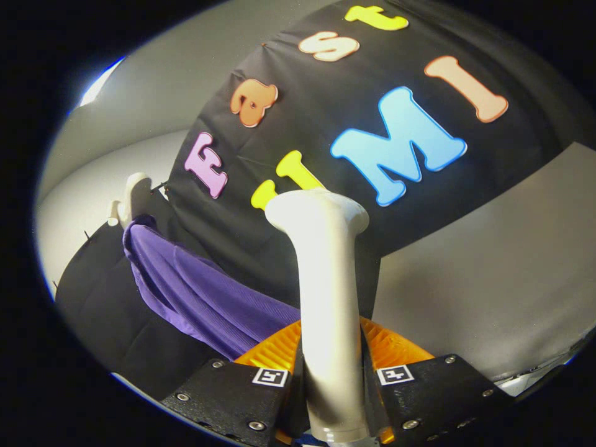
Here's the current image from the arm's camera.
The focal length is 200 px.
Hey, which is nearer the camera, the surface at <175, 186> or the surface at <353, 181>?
The surface at <353, 181>
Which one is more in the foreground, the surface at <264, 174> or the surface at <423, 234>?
The surface at <423, 234>
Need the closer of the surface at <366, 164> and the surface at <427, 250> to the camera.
The surface at <427, 250>
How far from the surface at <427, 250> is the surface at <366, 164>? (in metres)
0.396 m
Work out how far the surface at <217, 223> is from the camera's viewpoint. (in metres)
1.055 m
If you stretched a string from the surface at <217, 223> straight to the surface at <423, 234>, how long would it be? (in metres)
0.978 m
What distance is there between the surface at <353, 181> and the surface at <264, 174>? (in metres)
0.370 m
